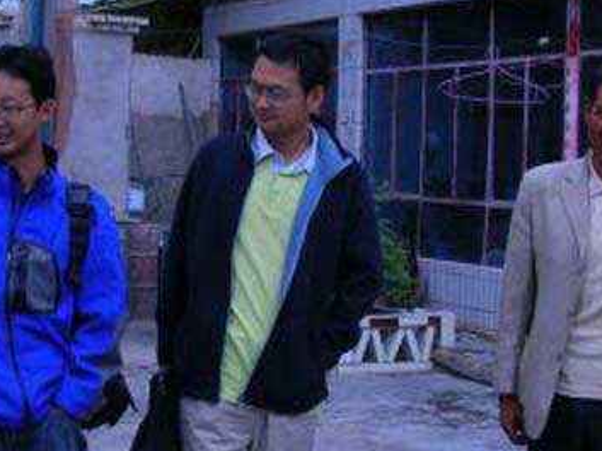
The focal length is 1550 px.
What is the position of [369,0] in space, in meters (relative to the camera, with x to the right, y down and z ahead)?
(0.64, -2.11, 14.81)

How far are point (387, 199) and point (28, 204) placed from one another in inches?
429

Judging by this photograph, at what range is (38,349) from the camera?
12.7ft

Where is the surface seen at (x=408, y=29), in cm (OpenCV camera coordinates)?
(99, -180, 1453)

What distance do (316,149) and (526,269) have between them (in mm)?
696

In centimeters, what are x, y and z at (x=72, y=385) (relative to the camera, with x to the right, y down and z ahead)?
(-58, 40, 387)

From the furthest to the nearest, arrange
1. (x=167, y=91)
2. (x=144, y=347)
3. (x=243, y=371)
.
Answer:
(x=167, y=91) > (x=144, y=347) > (x=243, y=371)

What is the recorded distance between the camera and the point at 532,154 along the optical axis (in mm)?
12679

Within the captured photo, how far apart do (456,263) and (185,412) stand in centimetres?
958

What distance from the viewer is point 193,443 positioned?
4087 mm

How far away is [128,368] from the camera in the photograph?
1102 cm

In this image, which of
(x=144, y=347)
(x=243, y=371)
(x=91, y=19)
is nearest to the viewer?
(x=243, y=371)

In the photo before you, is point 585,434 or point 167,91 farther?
point 167,91

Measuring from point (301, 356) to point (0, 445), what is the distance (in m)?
0.81

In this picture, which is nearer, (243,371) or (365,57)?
(243,371)

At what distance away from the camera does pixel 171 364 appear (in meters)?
4.16

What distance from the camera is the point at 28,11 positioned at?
5567 mm

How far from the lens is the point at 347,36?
15264 mm

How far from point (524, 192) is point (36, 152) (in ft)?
4.55

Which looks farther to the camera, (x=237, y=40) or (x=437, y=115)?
(x=237, y=40)

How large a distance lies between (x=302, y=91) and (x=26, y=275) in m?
0.89

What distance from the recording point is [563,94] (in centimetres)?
1228

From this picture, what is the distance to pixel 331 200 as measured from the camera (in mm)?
4150
